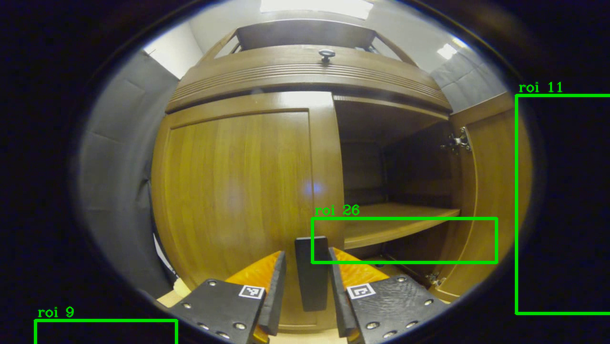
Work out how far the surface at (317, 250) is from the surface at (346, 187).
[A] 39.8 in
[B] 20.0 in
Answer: B
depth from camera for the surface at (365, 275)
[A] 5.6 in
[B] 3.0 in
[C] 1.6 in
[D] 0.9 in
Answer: B
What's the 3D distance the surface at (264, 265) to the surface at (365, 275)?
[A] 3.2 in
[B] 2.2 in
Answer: A
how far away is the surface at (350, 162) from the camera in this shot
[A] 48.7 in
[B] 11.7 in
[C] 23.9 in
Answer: C
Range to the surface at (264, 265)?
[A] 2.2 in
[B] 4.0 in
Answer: B
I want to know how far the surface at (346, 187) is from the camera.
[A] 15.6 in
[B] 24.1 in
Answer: B
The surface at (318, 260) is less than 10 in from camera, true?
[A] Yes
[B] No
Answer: A
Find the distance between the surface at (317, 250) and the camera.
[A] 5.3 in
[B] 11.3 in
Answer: A
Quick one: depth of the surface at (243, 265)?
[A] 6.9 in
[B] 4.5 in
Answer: A
